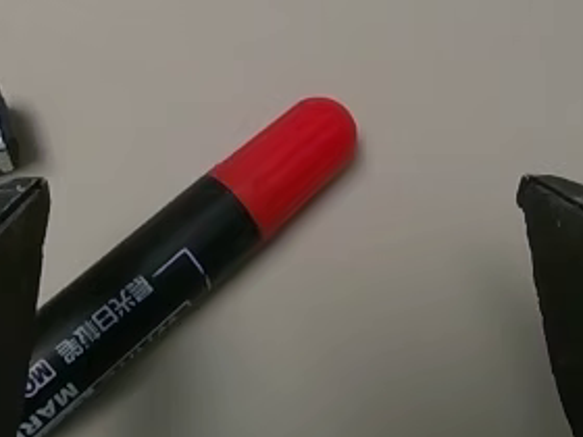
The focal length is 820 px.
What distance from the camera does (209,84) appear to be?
0.174 metres

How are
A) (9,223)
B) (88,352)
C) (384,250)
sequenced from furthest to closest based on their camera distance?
(384,250)
(88,352)
(9,223)

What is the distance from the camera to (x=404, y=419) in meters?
0.161

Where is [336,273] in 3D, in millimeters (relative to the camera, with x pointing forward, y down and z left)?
(167, 11, -9)

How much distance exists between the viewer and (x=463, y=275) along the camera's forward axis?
171 millimetres

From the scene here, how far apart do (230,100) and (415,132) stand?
4.0cm

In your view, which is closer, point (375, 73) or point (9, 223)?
point (9, 223)

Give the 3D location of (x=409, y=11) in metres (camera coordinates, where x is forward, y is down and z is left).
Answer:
(0.187, -0.047, -0.027)

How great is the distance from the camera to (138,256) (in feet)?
0.508

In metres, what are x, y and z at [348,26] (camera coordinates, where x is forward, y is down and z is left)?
(0.184, -0.043, -0.013)

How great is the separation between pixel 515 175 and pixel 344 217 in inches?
1.54

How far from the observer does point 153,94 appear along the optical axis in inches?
6.74

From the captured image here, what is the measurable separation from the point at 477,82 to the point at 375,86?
0.023 meters

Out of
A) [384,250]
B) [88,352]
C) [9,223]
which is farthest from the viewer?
[384,250]

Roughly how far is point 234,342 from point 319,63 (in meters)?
0.063

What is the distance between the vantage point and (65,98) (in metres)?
0.169

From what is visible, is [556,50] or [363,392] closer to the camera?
[363,392]

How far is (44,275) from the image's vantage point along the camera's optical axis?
0.160m

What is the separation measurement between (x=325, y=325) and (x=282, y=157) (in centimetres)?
3.4

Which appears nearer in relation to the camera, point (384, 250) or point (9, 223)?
point (9, 223)

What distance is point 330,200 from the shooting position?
0.171 m

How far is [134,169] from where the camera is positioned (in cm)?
16.7
